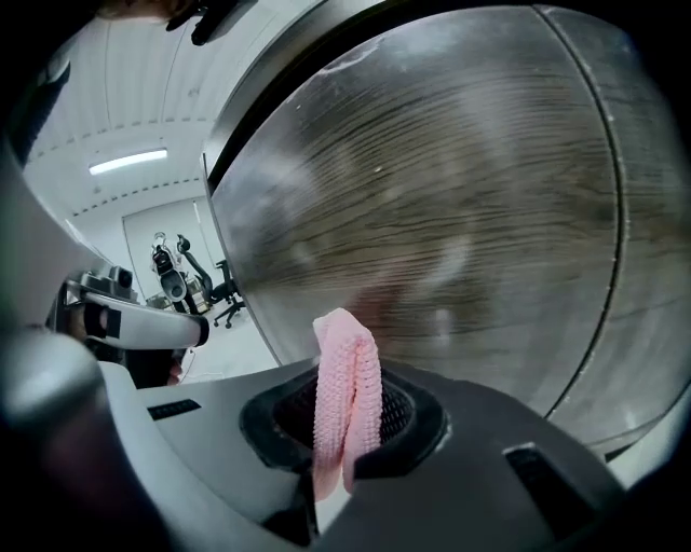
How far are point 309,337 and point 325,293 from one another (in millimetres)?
73

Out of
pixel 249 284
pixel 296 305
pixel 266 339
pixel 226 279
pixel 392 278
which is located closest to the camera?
pixel 392 278

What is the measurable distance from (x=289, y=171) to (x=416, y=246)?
0.102 meters

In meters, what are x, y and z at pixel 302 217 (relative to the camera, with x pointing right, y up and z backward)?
(-0.032, 0.043, -0.115)

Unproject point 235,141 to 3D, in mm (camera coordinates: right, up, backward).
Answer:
(-122, 147, -129)

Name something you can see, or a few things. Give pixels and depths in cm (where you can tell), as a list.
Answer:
- pink cloth [343,345]
- wood-grain cabinet door [464,204]: 6.4 cm

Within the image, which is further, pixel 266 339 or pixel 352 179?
pixel 266 339

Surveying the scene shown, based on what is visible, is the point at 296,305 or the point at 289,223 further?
the point at 296,305

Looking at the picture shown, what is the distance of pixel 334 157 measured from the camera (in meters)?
0.086

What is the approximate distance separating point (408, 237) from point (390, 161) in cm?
4.2

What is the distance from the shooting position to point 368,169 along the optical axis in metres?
0.080

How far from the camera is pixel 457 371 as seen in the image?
0.317 feet

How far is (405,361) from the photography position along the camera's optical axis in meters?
0.118

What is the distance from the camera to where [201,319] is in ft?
0.332

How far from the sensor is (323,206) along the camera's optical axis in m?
0.103

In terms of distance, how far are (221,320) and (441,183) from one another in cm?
243.7

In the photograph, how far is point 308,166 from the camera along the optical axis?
97mm

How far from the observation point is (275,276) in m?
0.160
